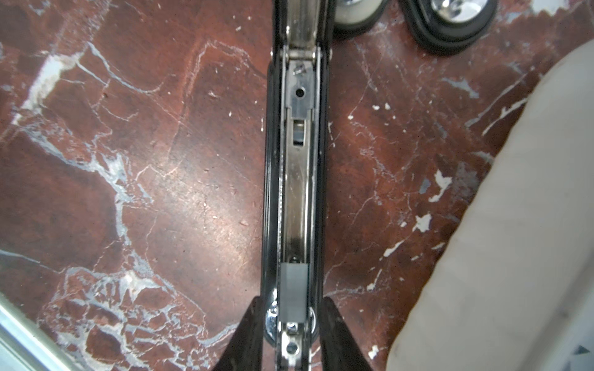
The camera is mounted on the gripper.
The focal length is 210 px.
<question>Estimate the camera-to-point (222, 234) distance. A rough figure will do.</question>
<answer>12cm</answer>
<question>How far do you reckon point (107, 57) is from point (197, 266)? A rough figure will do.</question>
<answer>12cm</answer>
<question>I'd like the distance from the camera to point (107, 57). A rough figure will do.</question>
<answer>11cm</answer>
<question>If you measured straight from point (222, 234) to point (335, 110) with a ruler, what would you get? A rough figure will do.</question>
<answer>9cm</answer>
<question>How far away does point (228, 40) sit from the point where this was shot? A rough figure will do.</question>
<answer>11cm</answer>
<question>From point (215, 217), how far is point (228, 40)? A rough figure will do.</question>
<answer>9cm</answer>
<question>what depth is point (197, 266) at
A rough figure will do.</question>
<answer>13cm</answer>
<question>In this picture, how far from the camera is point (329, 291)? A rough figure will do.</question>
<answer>13cm</answer>
